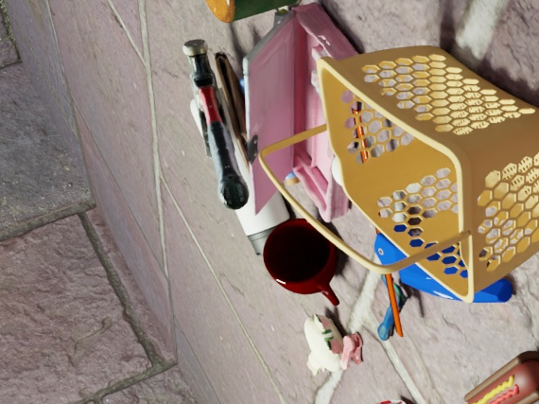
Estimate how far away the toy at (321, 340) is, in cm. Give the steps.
Opposite edges: (311, 315), (317, 375)
Actual size across the line of sight ≈ 8.2 cm
Size in the image = sqrt((317 - 311)^2 + (375 - 315)^2) = 60 px
Focal length ≈ 870 px
Depth = focal length * actual size / size in the image = 870 * 8.2 / 60 = 118.9 cm
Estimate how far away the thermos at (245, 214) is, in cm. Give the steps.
Opposite edges: (194, 92), (266, 237)
Actual size across the line of sight ≈ 21.7 cm
Size in the image = sqrt((266 - 194)^2 + (237 - 92)^2) = 162 px
Depth = focal length * actual size / size in the image = 870 * 21.7 / 162 = 116.5 cm
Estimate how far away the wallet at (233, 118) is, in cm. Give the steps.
Opposite edges: (220, 51), (247, 169)
Actual size across the line of sight ≈ 14.0 cm
Size in the image = sqrt((247 - 220)^2 + (169 - 51)^2) = 121 px
Depth = focal length * actual size / size in the image = 870 * 14.0 / 121 = 100.7 cm
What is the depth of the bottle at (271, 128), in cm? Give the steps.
Opposite edges: (261, 63), (270, 197)
Actual size across the line of sight ≈ 15.4 cm
Size in the image = sqrt((270 - 261)^2 + (197 - 63)^2) = 134 px
Depth = focal length * actual size / size in the image = 870 * 15.4 / 134 = 100.0 cm
